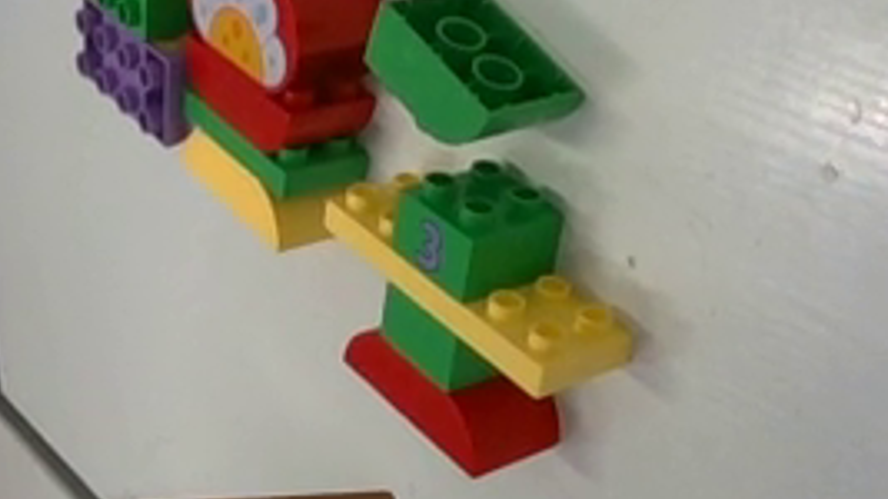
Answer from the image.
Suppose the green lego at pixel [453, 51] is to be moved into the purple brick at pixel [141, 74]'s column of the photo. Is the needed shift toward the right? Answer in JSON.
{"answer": "no"}
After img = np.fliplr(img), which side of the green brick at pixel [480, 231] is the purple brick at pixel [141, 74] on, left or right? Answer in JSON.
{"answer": "right"}
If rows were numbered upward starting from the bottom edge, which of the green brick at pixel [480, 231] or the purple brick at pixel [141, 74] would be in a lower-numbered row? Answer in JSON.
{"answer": "the green brick"}
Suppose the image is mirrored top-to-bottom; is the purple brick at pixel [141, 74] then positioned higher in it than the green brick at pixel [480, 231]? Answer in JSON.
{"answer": "no"}
